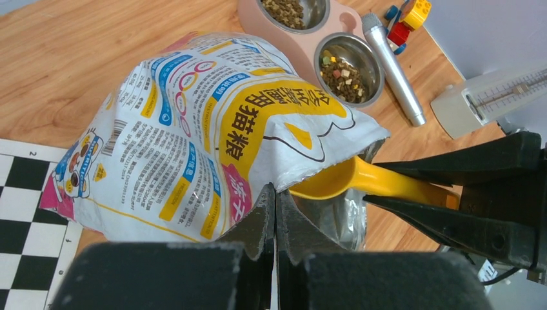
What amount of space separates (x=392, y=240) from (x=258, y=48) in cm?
40.9

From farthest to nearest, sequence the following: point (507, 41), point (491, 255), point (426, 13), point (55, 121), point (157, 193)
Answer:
point (507, 41) > point (426, 13) > point (55, 121) > point (157, 193) > point (491, 255)

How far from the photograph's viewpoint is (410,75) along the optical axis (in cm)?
57.9

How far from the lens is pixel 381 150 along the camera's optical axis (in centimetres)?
51.7

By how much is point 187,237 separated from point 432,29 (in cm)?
74.1

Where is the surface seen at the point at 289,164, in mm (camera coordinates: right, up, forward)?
(6, -3, 146)

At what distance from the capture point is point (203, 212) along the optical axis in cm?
20.3

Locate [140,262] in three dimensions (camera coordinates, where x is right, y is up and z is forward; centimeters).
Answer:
(-1.6, -1.2, 3.3)

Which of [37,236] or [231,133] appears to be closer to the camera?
[231,133]

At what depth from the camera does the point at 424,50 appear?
1.987ft

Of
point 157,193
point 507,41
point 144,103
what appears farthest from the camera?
point 507,41

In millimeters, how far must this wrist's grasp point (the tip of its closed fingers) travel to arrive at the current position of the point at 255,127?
38

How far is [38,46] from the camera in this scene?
36.8 cm

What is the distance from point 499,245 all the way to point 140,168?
0.804 feet

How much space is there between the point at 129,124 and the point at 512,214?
0.283 metres

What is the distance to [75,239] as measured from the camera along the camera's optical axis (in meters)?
0.341

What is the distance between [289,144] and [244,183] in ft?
0.120

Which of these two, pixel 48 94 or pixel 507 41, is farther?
pixel 507 41

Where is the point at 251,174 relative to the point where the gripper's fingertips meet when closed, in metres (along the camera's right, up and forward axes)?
(-0.014, 0.008, 0.009)

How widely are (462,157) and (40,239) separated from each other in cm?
44.5

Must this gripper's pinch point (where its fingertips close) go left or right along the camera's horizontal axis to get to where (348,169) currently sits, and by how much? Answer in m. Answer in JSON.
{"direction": "right", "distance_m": 0.056}

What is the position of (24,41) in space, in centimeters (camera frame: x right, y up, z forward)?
(-33.4, 15.3, 36.3)

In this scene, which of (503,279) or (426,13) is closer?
(426,13)

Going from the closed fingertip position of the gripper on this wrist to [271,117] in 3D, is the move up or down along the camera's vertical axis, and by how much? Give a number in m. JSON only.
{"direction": "up", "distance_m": 0.041}

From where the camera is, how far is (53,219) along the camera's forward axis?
0.337 metres

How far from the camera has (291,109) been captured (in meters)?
0.170

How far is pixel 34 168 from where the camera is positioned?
1.117 ft
